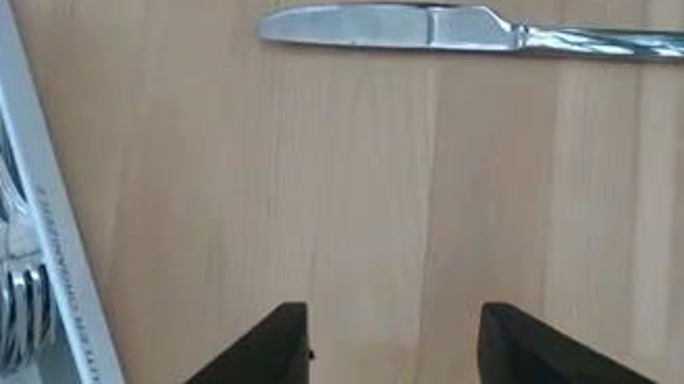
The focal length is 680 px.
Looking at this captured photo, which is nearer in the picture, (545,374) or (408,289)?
(545,374)

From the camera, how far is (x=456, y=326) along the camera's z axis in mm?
275

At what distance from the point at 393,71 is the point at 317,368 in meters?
0.132

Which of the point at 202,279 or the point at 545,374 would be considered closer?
the point at 545,374

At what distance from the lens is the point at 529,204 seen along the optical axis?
0.278 meters

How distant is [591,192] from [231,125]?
0.157 metres

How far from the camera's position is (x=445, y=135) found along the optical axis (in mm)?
288

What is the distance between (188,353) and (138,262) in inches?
1.87

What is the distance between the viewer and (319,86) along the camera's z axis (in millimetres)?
302

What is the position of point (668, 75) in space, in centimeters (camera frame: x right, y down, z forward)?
(13.2, -4.7, 27.6)

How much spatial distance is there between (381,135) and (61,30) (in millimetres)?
167

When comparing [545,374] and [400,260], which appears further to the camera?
[400,260]

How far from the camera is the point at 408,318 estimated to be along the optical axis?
279mm

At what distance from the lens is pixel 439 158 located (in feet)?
0.942

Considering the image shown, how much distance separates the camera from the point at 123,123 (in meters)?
0.316

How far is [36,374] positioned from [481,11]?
25.1 centimetres

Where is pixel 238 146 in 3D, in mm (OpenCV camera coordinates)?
(-47, -20, 304)

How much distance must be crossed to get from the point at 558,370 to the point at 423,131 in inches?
8.56

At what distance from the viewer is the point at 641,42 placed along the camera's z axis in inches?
10.97

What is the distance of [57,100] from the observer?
0.324 meters

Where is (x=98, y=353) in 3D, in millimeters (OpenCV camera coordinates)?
(-100, 67, 272)
